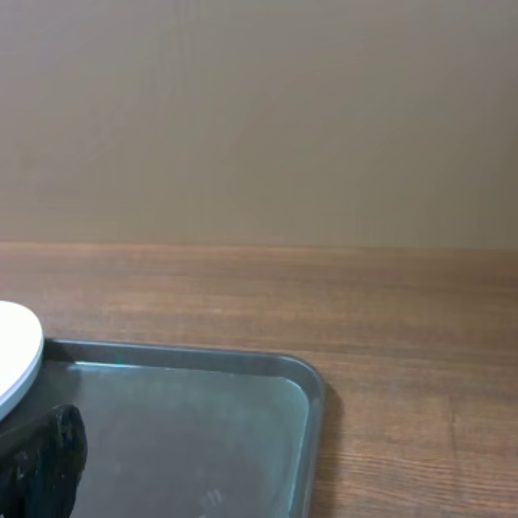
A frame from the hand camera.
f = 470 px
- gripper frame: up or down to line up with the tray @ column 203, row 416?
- Down.
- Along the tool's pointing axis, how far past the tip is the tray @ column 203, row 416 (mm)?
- Roughly 199 mm.
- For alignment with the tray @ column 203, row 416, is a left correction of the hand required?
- Yep.
